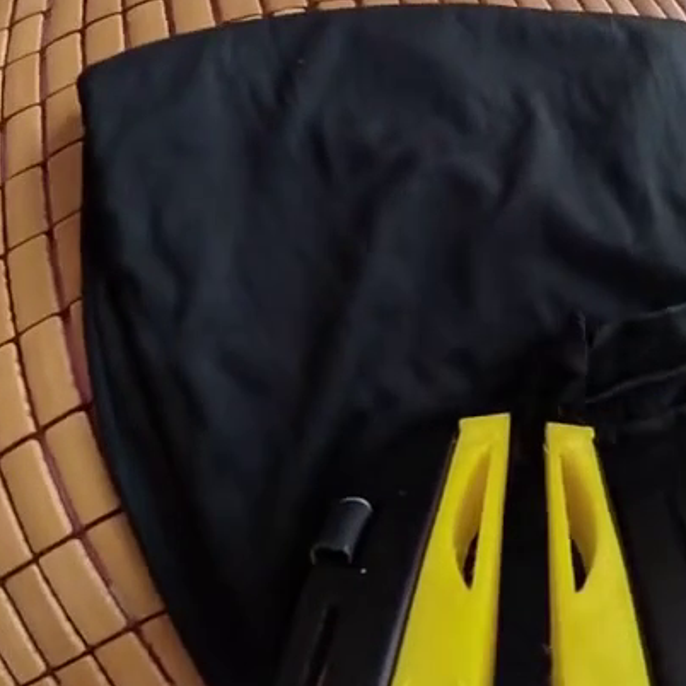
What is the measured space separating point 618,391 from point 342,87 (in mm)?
193

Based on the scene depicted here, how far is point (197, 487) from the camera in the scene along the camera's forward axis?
0.18 m

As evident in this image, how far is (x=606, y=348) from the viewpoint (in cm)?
19.0

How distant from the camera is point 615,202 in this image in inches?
8.22

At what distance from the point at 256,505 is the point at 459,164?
0.17 metres

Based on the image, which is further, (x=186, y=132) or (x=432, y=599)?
(x=186, y=132)

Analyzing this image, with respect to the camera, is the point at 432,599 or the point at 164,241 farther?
the point at 164,241

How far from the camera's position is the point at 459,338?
19.3 cm

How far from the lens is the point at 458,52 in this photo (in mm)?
227

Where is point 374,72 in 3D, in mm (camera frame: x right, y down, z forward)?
(6, -131, 222)

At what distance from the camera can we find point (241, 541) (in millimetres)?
174

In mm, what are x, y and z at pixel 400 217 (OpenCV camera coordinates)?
(22, -53, 204)

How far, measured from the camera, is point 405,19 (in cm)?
23.3

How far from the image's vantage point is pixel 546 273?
0.657 ft

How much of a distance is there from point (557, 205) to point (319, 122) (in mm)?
116

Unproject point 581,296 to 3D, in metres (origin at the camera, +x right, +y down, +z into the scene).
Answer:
(0.105, -0.024, 0.199)

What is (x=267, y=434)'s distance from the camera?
18.4 centimetres

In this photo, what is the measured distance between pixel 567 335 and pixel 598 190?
8.1 centimetres

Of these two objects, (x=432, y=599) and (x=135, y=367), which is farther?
(x=135, y=367)

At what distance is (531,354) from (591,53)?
0.19 metres
